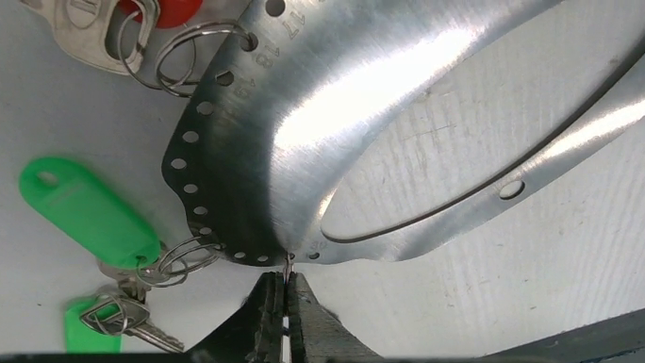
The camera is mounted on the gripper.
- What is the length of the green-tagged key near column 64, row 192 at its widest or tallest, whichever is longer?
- 47 mm
